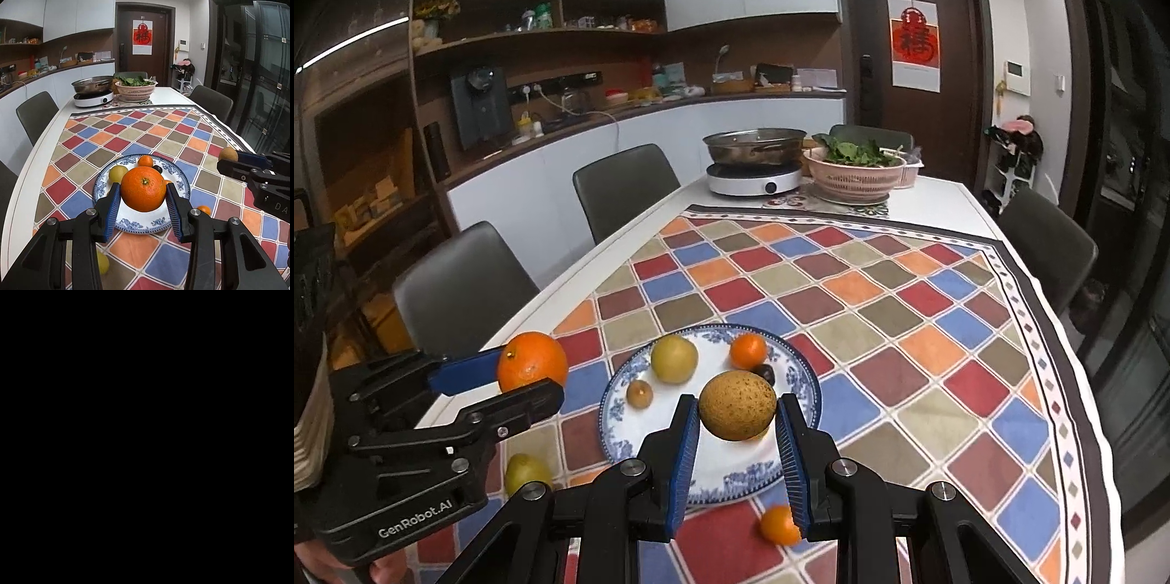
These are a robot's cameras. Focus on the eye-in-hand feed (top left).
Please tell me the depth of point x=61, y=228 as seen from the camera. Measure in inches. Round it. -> 2 inches
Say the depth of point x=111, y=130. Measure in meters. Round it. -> 0.51 meters
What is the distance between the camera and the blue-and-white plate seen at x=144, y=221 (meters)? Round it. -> 0.23 meters
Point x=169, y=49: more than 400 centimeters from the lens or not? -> no
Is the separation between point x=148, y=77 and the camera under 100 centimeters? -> no
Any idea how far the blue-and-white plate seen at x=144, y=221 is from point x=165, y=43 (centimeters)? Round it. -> 255 centimeters
